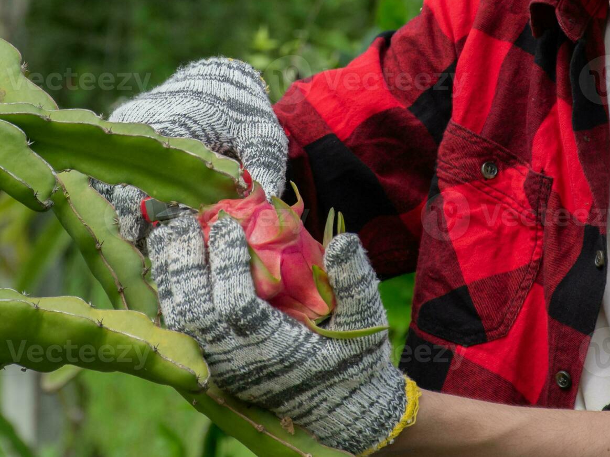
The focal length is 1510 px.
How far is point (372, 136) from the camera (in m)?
1.191
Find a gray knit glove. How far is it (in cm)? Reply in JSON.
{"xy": [212, 122], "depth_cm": 104.4}
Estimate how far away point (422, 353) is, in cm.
116.9
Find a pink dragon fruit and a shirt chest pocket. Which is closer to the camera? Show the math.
Pink dragon fruit: pixel (280, 253), depth ≈ 86.3 cm
Shirt chest pocket: pixel (479, 240), depth ≈ 115.3 cm
Comparison: 86.3 < 115.3
Answer: pink dragon fruit
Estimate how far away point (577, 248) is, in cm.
112.0
